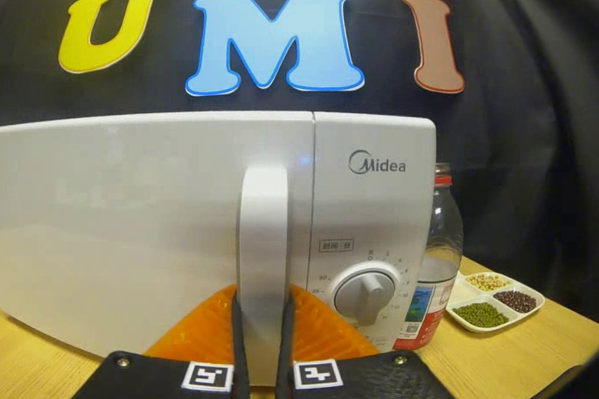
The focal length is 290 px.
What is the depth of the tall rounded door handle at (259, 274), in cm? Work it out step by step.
Actual span: about 2.0 cm
Endpoints: (238, 274), (286, 275)
Span in the image = sqrt((286 - 238)^2 + (275 - 274)^2) = 48 px
Distance from the camera = focal length * actual span / span in the image = 290 * 2.0 / 48 = 12.1 cm
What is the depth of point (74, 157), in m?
0.142
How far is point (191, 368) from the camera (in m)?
0.065
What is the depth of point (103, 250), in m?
0.145
